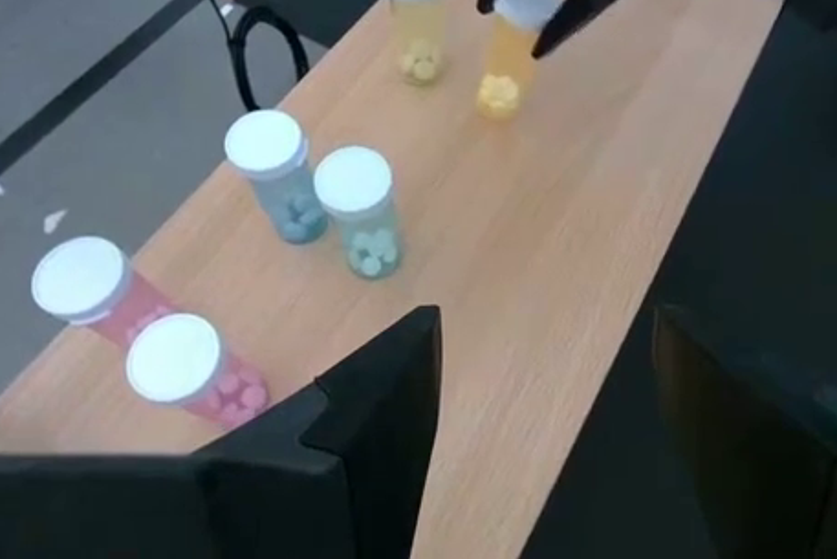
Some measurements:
Find the offset of the yellow bottle located at (508, 66) from the fingertip point, expressed in the gripper frame. I need it in m. A rough figure will do. Format: JSON Use signs: + is right and up and forward.
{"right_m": 0.00, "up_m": 0.04, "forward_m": 0.18}
